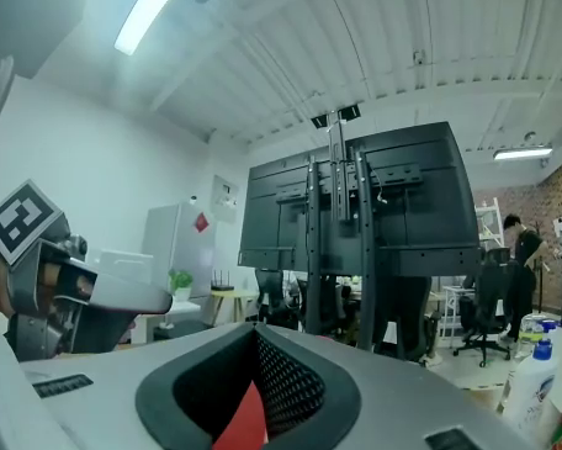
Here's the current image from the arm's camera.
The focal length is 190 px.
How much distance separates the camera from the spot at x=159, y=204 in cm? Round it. 191 centimeters
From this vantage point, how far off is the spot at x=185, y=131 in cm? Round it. 232 centimeters
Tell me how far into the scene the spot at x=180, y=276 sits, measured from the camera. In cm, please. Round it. 105 centimeters
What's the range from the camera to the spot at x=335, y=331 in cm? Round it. 207 centimeters
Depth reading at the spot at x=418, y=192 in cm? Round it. 73 centimeters
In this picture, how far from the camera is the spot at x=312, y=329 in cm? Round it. 70 centimeters
